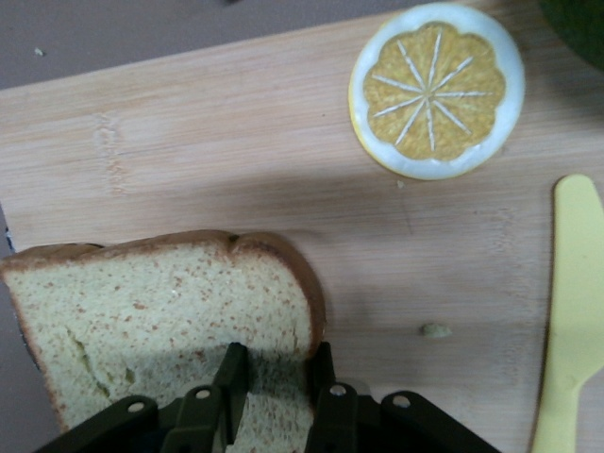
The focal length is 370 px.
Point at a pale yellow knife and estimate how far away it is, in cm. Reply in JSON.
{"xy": [576, 339], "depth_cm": 13.7}
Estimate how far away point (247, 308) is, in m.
0.145
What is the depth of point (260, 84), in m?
0.141
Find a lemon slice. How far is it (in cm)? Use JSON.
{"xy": [437, 87], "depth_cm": 12.5}
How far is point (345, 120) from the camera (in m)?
0.138
